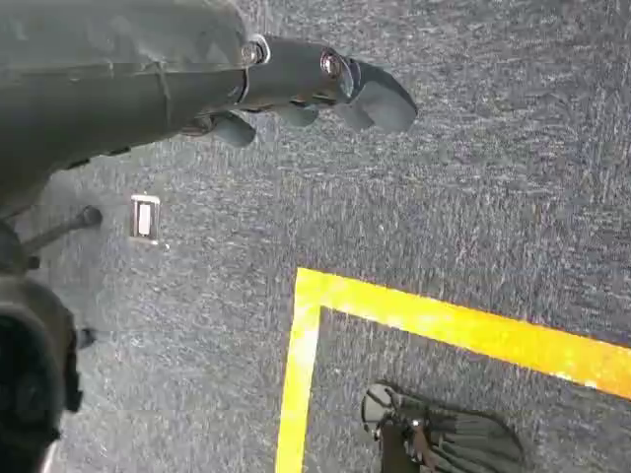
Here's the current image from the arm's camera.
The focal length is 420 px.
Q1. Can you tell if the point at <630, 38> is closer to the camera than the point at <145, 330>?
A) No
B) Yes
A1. B)

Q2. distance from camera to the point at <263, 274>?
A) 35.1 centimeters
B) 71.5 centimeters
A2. B)

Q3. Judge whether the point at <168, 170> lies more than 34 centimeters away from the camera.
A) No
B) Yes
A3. B)

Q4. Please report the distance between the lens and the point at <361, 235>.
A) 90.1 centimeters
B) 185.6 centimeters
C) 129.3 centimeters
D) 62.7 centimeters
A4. D)

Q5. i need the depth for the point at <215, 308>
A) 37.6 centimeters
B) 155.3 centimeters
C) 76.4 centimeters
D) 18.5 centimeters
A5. C)

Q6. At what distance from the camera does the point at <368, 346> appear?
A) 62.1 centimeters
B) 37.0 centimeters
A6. A)

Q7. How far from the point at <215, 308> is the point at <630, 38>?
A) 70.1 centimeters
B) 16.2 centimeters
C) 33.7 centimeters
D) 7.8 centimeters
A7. A)

